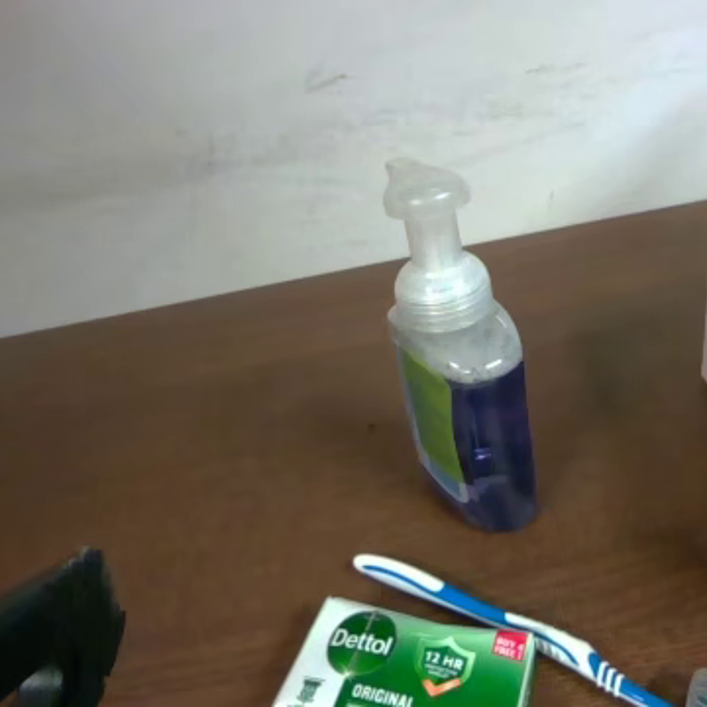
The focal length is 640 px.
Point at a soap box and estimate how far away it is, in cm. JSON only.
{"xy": [381, 658], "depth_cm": 23.5}
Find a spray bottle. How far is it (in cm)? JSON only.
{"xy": [456, 336], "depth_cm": 26.0}
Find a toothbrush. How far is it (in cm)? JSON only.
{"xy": [385, 570], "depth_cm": 29.6}
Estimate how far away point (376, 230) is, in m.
0.613
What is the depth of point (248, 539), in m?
0.346
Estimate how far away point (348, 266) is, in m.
0.630
